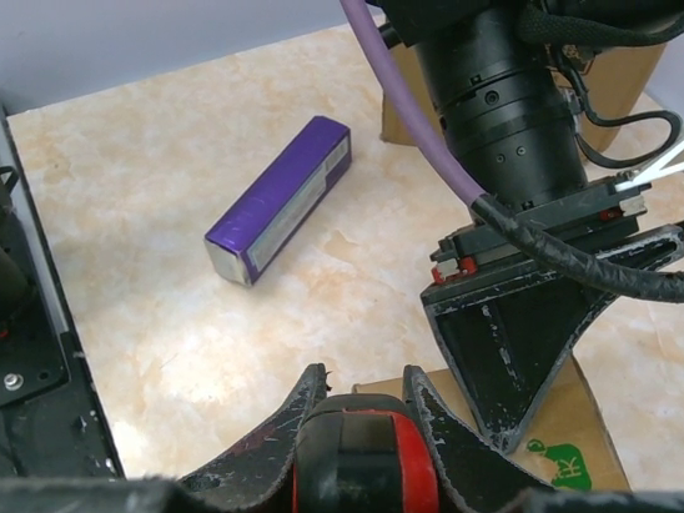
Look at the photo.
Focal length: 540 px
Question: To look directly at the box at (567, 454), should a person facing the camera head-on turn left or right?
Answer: Left

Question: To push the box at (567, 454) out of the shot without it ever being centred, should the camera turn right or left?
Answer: Left

